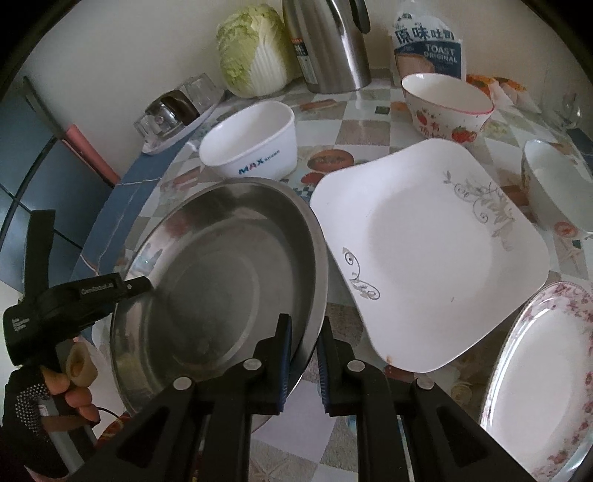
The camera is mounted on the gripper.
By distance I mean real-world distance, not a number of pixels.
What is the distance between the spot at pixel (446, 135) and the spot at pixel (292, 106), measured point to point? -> 261 mm
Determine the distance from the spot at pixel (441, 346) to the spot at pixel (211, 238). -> 215 mm
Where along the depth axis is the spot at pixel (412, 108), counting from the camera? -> 187 mm
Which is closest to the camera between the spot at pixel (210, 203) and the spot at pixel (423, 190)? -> The spot at pixel (423, 190)
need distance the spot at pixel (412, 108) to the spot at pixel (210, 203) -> 242 mm
